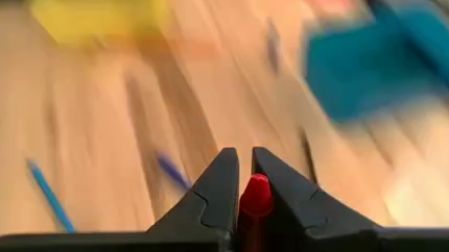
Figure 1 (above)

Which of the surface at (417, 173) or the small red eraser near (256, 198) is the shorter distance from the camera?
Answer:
The nearer one is the small red eraser near (256, 198).
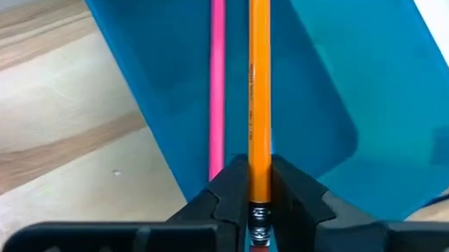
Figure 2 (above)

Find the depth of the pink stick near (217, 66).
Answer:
0.165 m from the camera.
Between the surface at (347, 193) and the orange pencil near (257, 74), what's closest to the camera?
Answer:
That would be the orange pencil near (257, 74).
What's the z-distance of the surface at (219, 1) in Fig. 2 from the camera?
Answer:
The surface at (219, 1) in Fig. 2 sits about 0.170 m away.
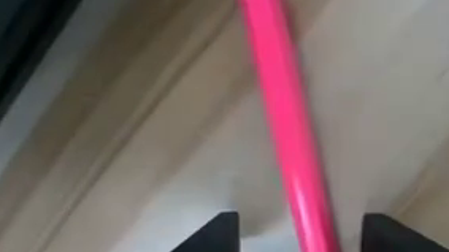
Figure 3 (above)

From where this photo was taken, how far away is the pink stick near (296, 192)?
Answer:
It's roughly 0.104 m from the lens.
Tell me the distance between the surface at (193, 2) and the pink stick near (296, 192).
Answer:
It's about 0.043 m.
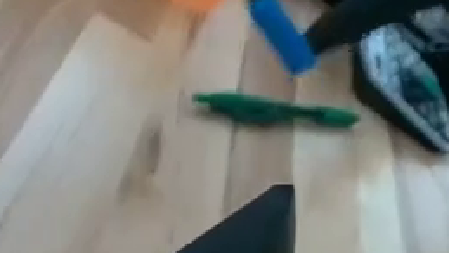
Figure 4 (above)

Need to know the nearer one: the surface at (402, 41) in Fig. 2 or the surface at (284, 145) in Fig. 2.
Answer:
It's the surface at (402, 41) in Fig. 2.
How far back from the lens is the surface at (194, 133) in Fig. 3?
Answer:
Looks like 0.109 m.
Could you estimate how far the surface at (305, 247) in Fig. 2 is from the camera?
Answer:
It's 0.062 m away.
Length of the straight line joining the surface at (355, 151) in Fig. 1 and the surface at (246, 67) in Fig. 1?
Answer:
Approximately 0.176 m.
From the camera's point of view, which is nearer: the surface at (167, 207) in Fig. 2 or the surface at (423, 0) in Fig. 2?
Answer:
The surface at (167, 207) in Fig. 2 is nearer.
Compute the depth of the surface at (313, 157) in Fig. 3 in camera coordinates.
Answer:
Around 0.103 m.
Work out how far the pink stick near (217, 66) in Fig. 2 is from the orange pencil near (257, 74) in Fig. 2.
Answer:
About 0.077 m.
